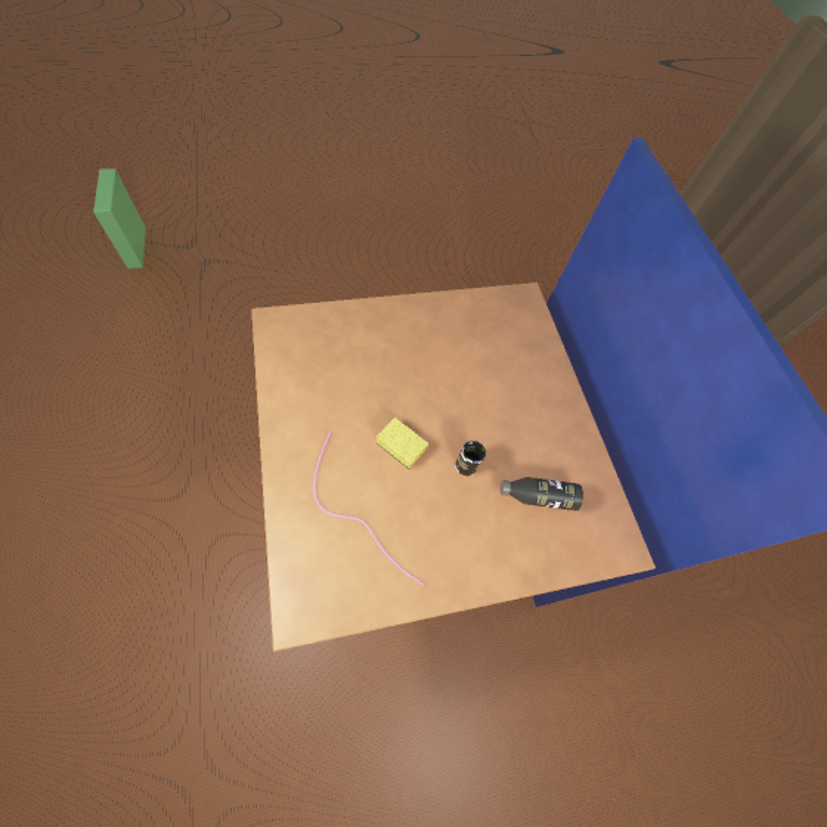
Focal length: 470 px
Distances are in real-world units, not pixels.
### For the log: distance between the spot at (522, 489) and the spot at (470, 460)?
4.8 inches

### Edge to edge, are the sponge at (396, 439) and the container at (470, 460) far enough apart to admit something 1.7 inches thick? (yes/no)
yes

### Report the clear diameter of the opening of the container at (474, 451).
1.6 inches

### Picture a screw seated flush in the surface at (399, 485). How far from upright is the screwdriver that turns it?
0°

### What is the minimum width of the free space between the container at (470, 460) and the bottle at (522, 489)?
2.1 inches

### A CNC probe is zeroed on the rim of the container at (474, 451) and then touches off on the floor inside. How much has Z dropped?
2.7 inches

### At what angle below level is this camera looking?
62°

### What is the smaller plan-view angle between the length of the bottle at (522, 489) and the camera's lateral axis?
6°

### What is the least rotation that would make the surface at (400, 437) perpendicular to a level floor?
90°

